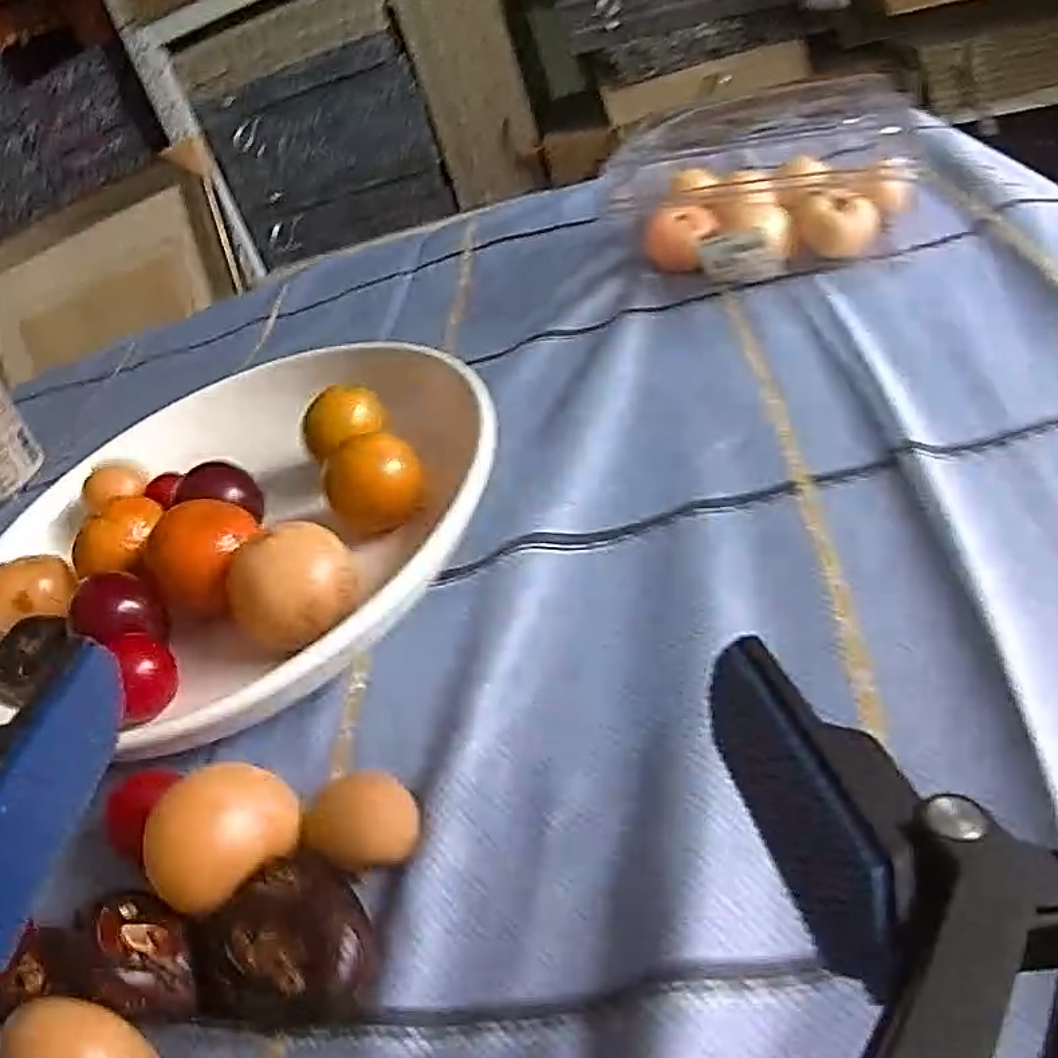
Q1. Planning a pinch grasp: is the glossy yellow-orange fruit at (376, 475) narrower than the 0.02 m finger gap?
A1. No

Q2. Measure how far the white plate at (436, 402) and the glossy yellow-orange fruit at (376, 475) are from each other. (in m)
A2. 0.066 m

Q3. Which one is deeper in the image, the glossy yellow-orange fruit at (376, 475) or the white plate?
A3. The white plate

